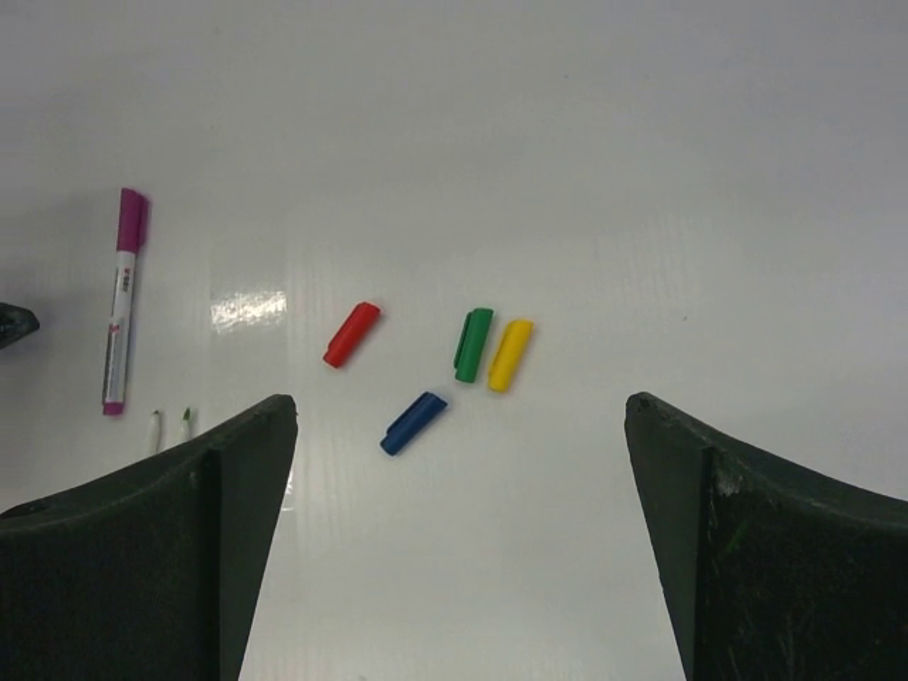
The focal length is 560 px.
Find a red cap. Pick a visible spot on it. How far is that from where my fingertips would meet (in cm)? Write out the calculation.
Where the fingertips would meet: pixel (459, 407), depth ≈ 15.0 cm
Red cap: pixel (351, 334), depth ≈ 31.2 cm
Ahead = object depth − fingertip depth = 31.2 − 15.0 = 16.2 cm
Right of the fingertips ≈ -6.2 cm
Down from the fingertips ≈ -2.4 cm
Straight-line distance = √(ahead² + right² + down²) = √(16.2² + (-6.2)² + (-2.4)²) = 17.5 cm
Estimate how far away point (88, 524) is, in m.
0.069
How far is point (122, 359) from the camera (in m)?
0.330
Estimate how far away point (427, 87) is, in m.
0.346
